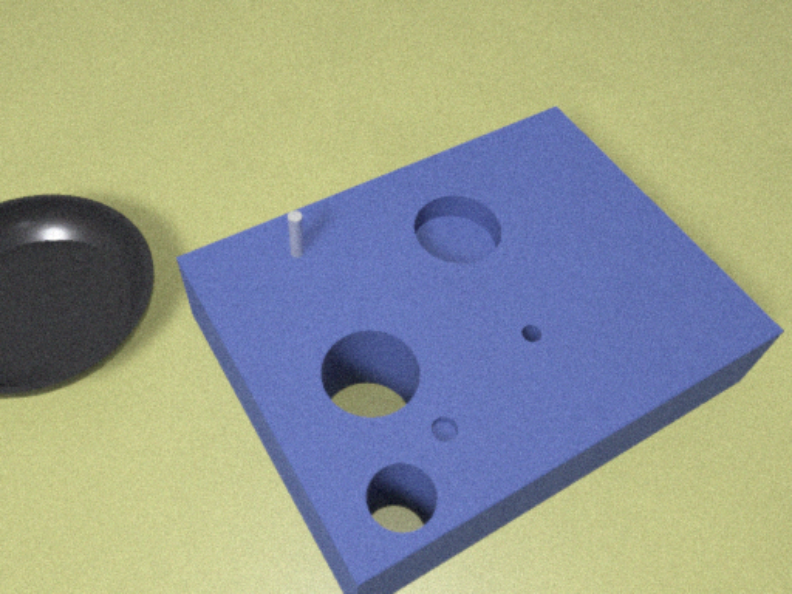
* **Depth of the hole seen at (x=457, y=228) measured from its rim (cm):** 1.3
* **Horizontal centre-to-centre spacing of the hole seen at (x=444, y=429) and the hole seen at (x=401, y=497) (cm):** 2.8
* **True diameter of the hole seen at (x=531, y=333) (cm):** 0.7
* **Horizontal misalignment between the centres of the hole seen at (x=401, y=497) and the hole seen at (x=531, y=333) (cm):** 7.9
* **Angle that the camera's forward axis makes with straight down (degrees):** 35
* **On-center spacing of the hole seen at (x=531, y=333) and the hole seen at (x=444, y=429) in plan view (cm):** 5.1
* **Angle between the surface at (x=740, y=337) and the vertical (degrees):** 90
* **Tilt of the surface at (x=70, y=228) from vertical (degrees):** 43
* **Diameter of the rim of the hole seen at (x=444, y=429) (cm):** 0.9
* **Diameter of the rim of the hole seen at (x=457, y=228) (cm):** 3.5
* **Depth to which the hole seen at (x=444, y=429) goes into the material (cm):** 0.4
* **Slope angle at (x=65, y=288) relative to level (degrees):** 0
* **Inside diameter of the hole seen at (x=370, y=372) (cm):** 3.5
